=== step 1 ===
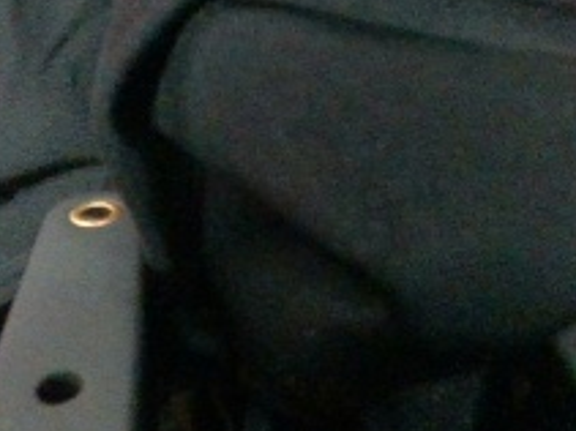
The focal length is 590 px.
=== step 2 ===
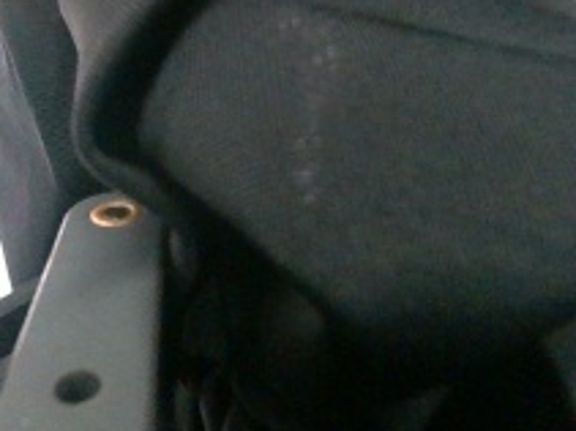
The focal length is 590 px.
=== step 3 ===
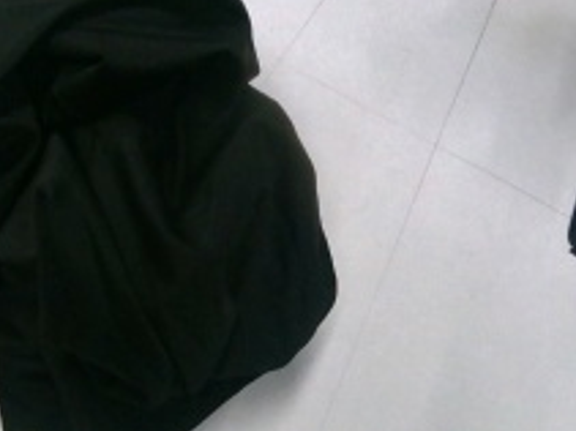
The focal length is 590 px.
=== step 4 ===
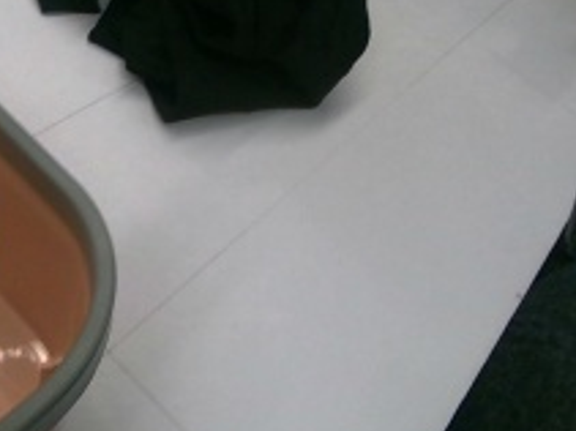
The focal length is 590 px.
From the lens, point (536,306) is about 30.6 centimeters away.
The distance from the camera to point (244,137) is 27.8 centimeters.
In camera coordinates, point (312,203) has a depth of 27.1 centimeters.
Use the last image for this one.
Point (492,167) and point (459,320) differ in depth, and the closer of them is point (459,320).
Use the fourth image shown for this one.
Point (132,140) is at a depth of 25.6 centimeters.
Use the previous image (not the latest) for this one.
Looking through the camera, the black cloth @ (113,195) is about 16.5 centimeters away.
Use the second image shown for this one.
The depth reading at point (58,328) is 6.2 centimeters.
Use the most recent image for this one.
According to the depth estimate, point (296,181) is 27.4 centimeters from the camera.
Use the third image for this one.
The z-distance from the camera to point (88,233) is 15.7 centimeters.
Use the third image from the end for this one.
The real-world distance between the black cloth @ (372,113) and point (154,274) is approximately 3.2 centimeters.
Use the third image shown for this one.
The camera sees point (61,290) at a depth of 15.8 centimeters.
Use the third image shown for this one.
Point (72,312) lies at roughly 15.9 centimeters from the camera.
